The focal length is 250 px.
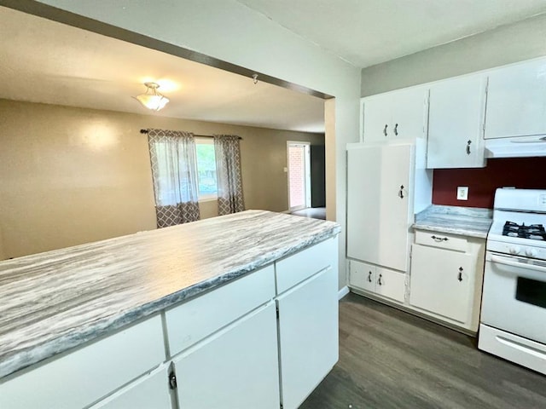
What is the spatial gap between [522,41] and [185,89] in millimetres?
3119

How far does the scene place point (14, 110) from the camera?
3.22 meters

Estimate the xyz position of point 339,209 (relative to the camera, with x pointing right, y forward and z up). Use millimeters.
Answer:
(687, 2553, -48)

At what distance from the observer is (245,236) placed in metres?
1.38

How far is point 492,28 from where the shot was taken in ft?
6.32

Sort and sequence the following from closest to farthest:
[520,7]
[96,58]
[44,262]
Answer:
[44,262] → [520,7] → [96,58]

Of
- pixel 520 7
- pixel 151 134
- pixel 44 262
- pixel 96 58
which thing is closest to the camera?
pixel 44 262

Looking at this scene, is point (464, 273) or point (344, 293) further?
point (344, 293)

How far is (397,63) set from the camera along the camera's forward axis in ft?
7.89

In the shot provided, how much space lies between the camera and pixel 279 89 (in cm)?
304

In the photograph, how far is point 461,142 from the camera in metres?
2.10

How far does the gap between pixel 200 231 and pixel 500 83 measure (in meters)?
2.45

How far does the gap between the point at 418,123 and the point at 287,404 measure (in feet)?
7.89

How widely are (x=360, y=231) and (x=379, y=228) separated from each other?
197 mm

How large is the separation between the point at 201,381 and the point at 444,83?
106 inches

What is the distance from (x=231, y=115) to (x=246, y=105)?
2.82 feet

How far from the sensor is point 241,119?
16.7ft

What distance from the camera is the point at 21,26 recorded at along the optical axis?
1640mm

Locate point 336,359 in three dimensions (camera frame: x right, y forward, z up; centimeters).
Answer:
(42, 165, -103)

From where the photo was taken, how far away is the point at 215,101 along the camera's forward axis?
3.63 metres

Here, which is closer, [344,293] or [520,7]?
[520,7]

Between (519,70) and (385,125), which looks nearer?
(519,70)

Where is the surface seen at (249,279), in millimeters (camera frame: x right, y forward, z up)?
(-99, 1048, -314)
